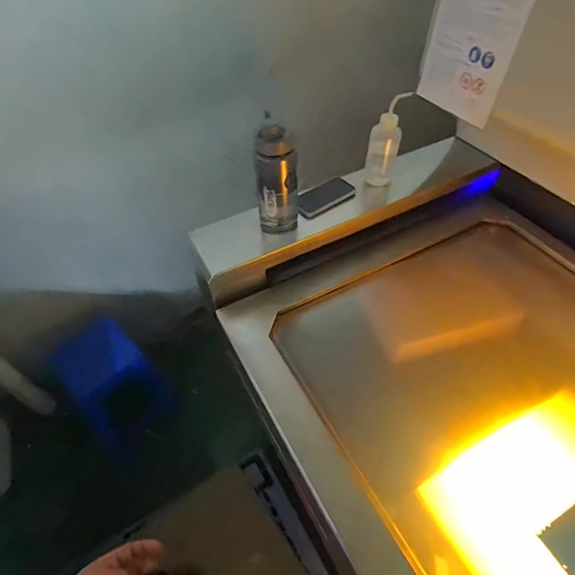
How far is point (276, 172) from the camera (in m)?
0.786
